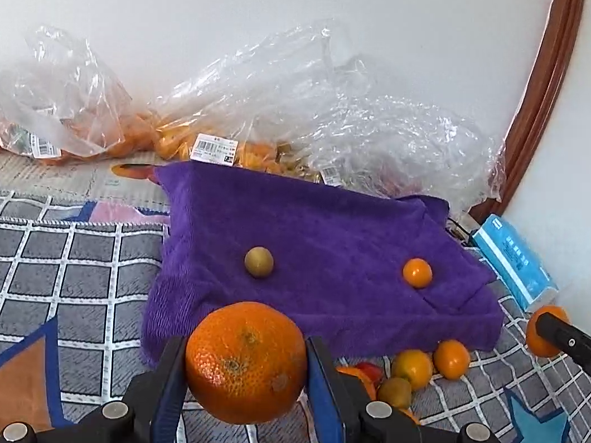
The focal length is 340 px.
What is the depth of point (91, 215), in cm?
29.4
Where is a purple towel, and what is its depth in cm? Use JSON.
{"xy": [339, 246], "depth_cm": 35.9}
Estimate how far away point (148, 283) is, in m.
0.242
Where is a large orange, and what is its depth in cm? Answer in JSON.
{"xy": [246, 357], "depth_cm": 9.4}
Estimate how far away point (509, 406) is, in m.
0.236
